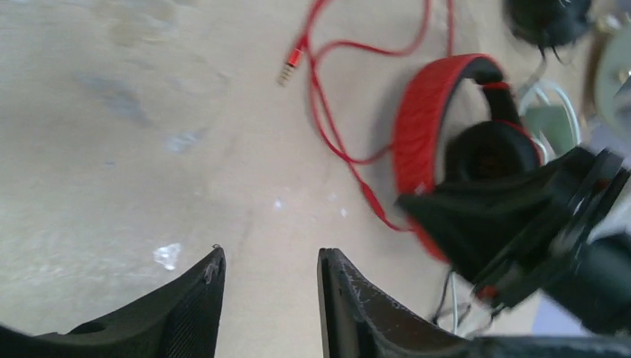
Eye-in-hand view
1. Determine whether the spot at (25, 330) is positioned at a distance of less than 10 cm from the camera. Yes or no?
No
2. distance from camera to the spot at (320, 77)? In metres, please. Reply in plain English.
The spot at (320, 77) has a depth from the camera of 0.287 m.
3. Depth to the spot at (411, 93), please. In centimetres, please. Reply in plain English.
The camera sees the spot at (411, 93) at a depth of 30.4 cm.
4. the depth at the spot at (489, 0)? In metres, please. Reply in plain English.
Looking through the camera, the spot at (489, 0) is about 0.421 m away.
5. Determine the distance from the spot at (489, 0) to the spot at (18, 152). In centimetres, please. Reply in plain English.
The real-world distance between the spot at (489, 0) and the spot at (18, 152) is approximately 44.3 cm.
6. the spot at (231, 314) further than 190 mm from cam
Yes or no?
Yes
